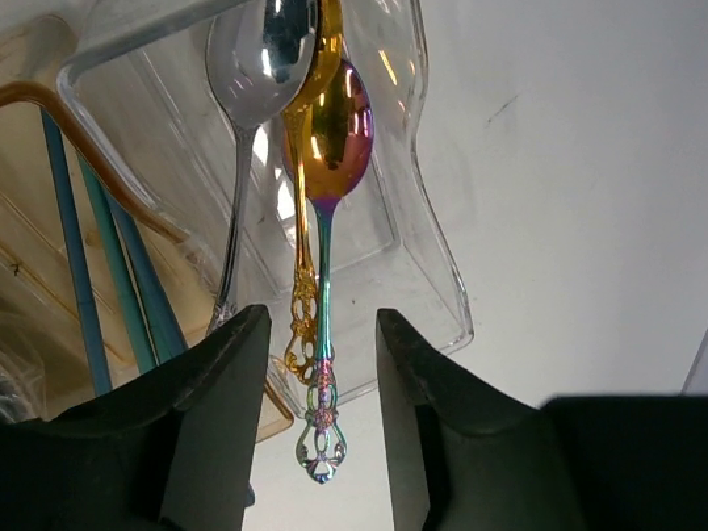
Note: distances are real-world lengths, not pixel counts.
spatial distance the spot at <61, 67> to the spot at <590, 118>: 9.0in.
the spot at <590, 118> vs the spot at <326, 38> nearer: The spot at <326, 38>.
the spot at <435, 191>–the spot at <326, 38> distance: 3.9in.
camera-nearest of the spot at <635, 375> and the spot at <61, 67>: The spot at <61, 67>.
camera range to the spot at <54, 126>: 6.4in.
